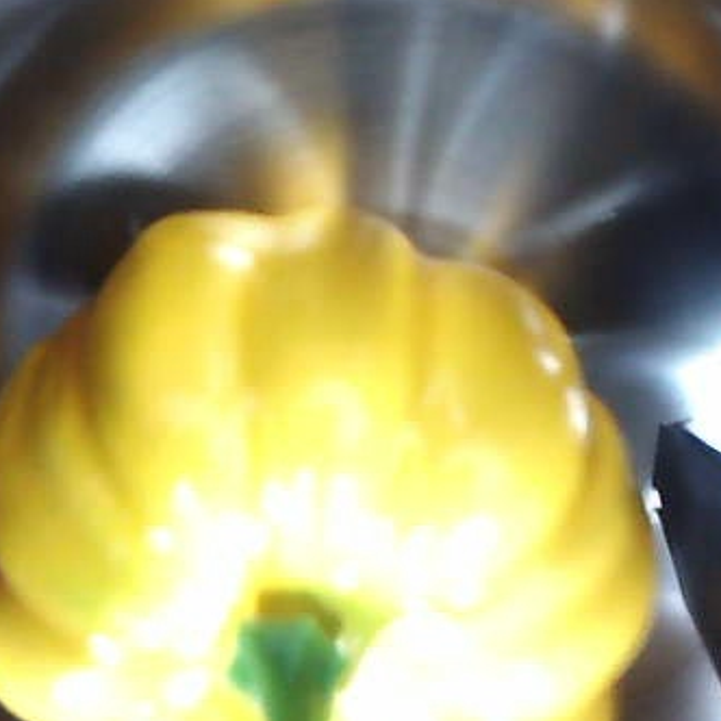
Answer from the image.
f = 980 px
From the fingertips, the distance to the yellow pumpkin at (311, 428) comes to 3.9 centimetres.
